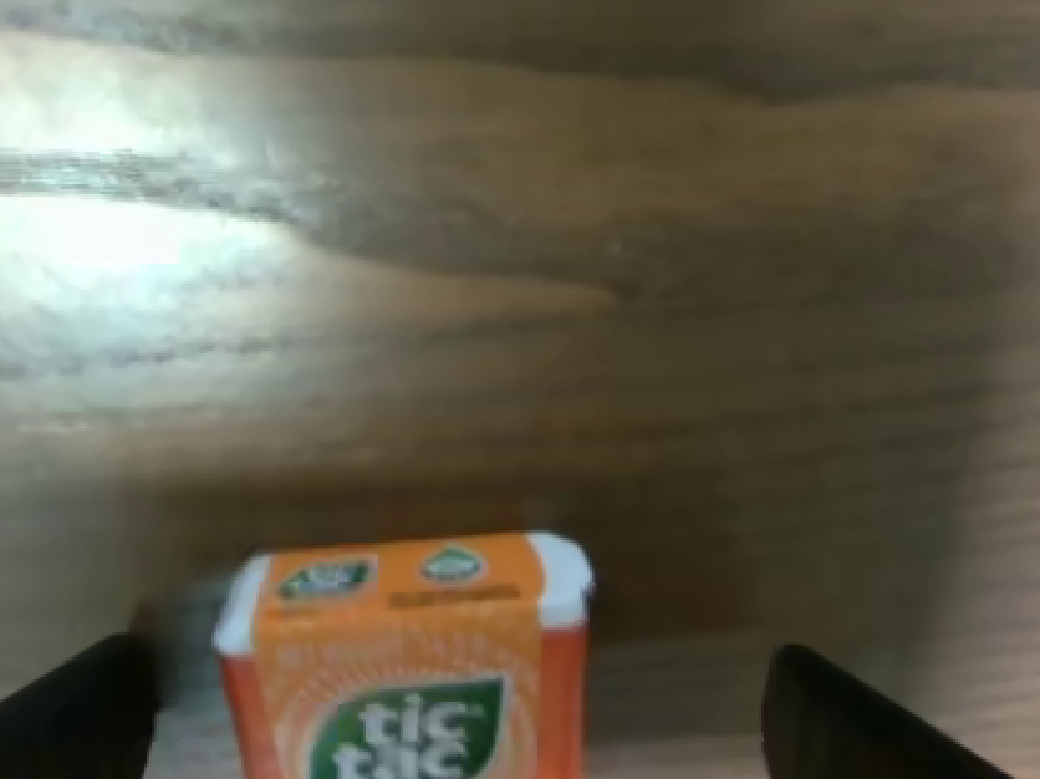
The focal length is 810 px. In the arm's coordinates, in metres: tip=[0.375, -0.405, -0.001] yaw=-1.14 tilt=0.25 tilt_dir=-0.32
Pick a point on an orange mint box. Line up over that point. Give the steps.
Orange mint box: at (404, 690)
Where the gripper would land: (442, 693)
Gap right in the image: about -0.005 m
Gap up in the image: about 0.012 m
Image right, in the arm's axes = (cos(yaw), sin(yaw)) = (cos(-1.14), sin(-1.14)) = (0.418, -0.909)
Image up, in the arm's axes = (-sin(yaw), cos(yaw)) = (0.909, 0.418)
Move = gap right * image right + gap up * image up = -0.005 * (0.418, -0.909) + 0.012 * (0.909, 0.418) = (0.009, 0.010) m
Goal = tip + move = (0.375, -0.405) + (0.009, 0.010) = (0.384, -0.395) m
Length of the move = sqrt(0.009^2 + 0.010^2) = 0.013 m
Lined up already (within 0.02 m)? 0.013 < 0.02, so yes
